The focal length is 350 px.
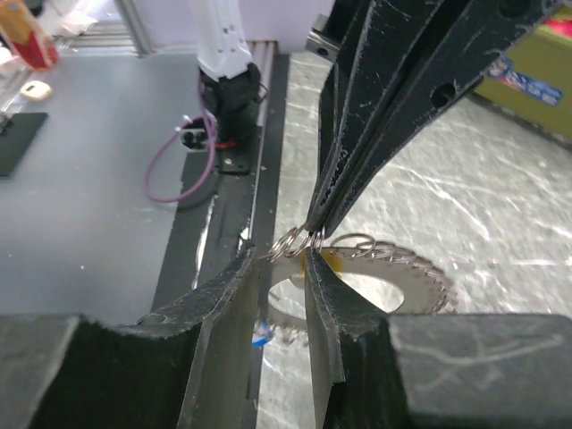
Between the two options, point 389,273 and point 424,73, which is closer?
point 424,73

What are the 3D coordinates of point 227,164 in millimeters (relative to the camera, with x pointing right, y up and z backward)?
(-110, 81, -594)

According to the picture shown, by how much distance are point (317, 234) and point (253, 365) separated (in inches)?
12.54

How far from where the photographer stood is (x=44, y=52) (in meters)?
0.763

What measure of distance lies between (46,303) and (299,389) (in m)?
0.360

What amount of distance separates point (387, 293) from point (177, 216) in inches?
12.97

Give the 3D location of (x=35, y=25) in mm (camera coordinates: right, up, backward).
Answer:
(-543, 395, -734)

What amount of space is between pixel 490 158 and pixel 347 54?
1.728ft

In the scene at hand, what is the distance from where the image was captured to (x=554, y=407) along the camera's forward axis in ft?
0.094

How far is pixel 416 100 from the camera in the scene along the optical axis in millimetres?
128

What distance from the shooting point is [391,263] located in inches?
6.91

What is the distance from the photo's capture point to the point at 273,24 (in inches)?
30.53

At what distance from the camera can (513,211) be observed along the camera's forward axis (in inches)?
20.69

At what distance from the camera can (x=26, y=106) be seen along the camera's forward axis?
2.339ft

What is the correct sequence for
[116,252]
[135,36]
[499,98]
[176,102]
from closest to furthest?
[116,252] < [499,98] < [176,102] < [135,36]

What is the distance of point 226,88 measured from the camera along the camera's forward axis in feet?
1.673

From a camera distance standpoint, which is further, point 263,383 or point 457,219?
point 457,219
